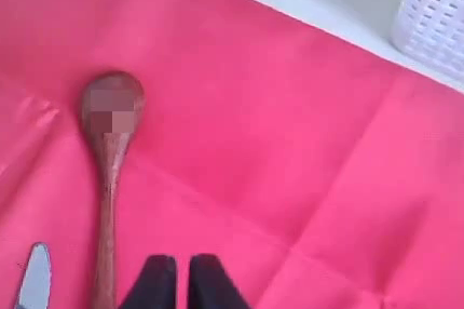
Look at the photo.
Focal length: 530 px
If I pad the canvas so the dark wooden spoon seen at x=112, y=102 ends up centred, which side needs no padding, right or left?
right

Could the gripper sweep through the whole right half of the photo and hit the dark wooden spoon seen at x=112, y=102?
no

